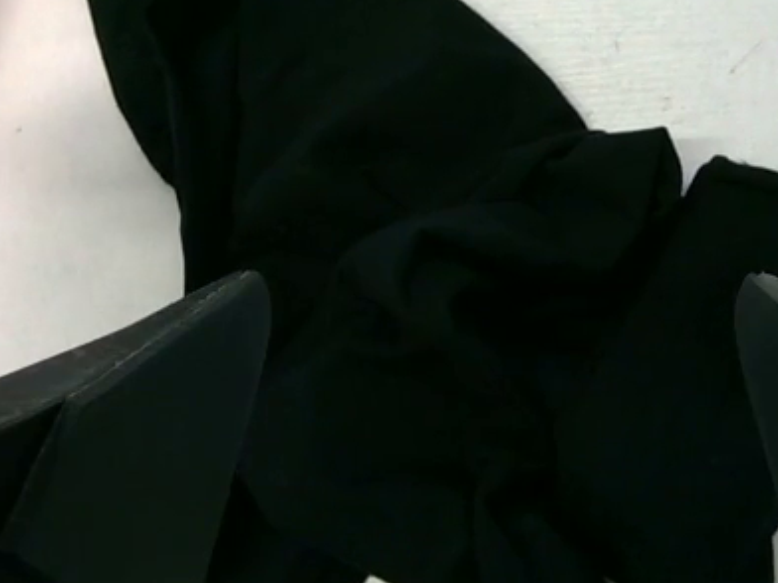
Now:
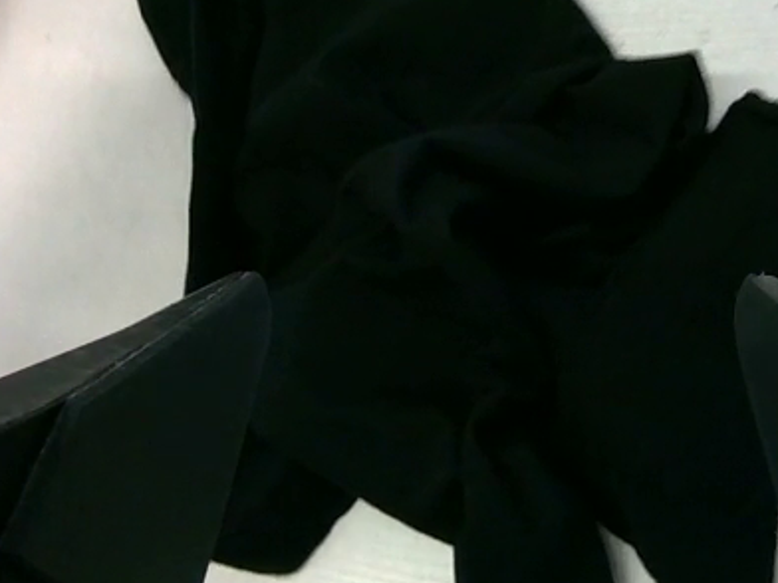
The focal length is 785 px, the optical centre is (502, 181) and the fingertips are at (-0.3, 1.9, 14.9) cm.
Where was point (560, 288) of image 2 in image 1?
[553, 358]
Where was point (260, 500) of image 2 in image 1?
out of view
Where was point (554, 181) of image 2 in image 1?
[544, 258]
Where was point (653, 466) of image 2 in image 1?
[657, 524]
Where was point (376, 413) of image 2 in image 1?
[386, 494]
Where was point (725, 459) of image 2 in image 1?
[722, 510]
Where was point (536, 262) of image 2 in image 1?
[529, 335]
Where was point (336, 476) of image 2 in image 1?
[349, 557]
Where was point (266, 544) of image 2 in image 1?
out of view
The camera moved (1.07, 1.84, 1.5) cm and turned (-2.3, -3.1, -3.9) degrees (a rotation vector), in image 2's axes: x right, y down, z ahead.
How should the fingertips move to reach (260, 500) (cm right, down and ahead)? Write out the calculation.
Match in image 1: out of view, so can't triangulate
Depth by eye ≈ 29.2 cm
Right of the camera ≈ -9.1 cm
Down from the camera ≈ 12.0 cm
Offset = (right, down, depth) - fingertips = (-9.1, 12.0, 29.2) - (-0.3, 1.9, 14.9) = (-8.8, 10.1, 14.3) cm
Would closing now pinch that exact spot? no
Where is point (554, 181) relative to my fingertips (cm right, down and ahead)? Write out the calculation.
Match in image 1: (544, 258)
Lens distortion: small
Without the rotation = (544, 258) rotated by (2.3, 3.1, 3.9) degrees = (582, 231)
Disparity in y = 231 - 181 = 50 px
Pixels from centre = 231 - 181 = 50 px
Depth = (focal length · move down - pixels from centre · move ahead) / disparity = (785 · 1.84 - 50 · 1.5) / 50 = (1444.4 - 75) / 50 = 1369.4 / 50 = 27.4 cm
Right of the camera = (x - centre x) · depth / focal length = (554 - 502) · 27.4 / 785 = 1.8 cm
Down from the camera = (y - centre y) · depth / focal length = (181 - 181) · 27.4 / 785 = 0.0 cm
Offset = (right, down, depth) - fingertips = (1.8, 0.0, 27.4) - (-0.3, 1.9, 14.9) = (2.1, -1.9, 12.5) cm
Would closing now pinch that exact spot? no
